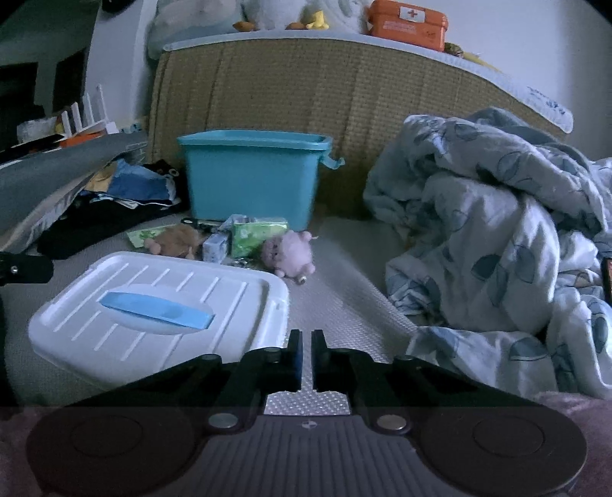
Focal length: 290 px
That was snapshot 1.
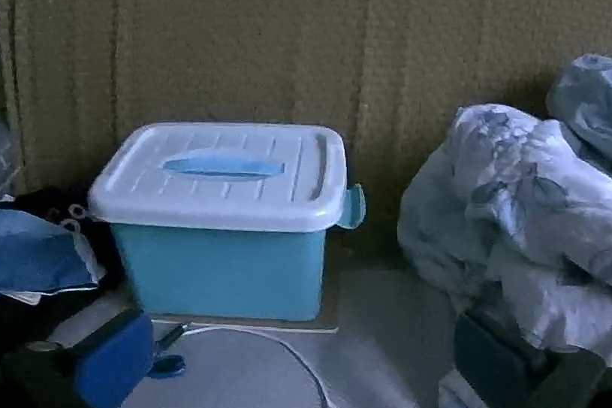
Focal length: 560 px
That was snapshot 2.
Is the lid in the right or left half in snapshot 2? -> left
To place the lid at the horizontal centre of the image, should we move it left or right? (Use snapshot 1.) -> right
